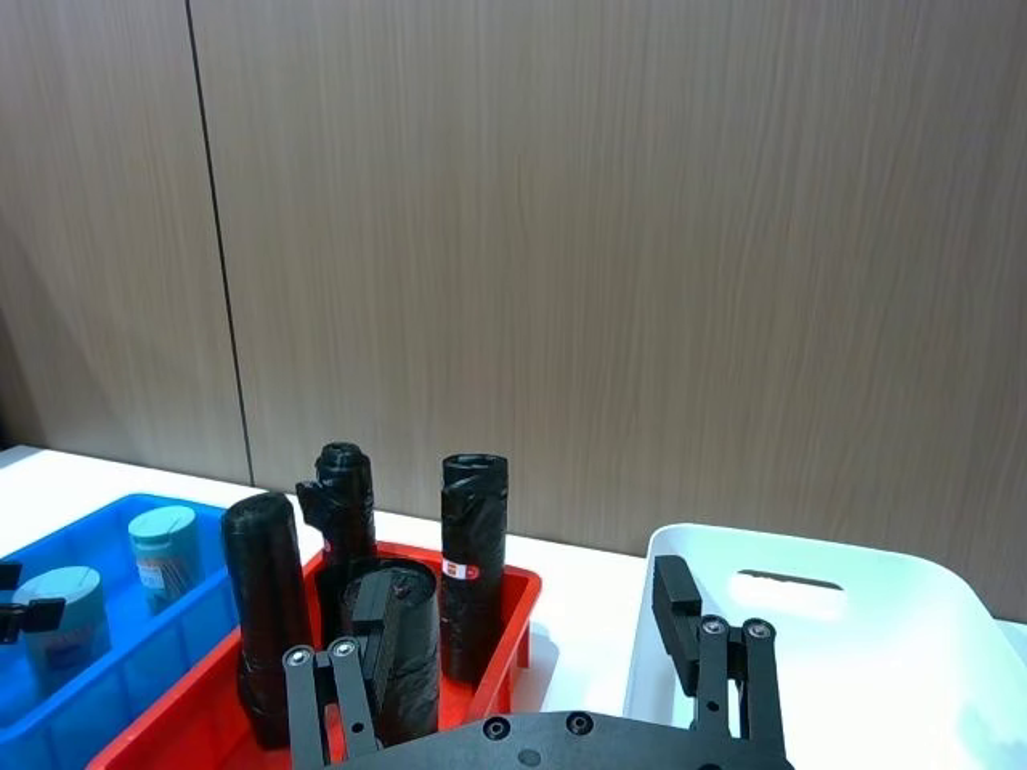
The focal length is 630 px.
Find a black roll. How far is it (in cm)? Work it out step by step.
Position in the image: (472, 477)
Edge pixels: (467, 680), (476, 454)
Span in pixels = sqrt((476 - 467)**2 + (680 - 454)**2) = 226 px
Physical span ~ 16.2 cm
Distance from the camera = focal length * physical span / span in pixels = 630 * 16.2 / 226 = 45.2 cm
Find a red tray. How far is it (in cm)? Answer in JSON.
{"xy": [194, 729], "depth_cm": 36.2}
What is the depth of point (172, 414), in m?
0.752
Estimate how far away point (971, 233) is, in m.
0.454
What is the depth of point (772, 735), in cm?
11.7
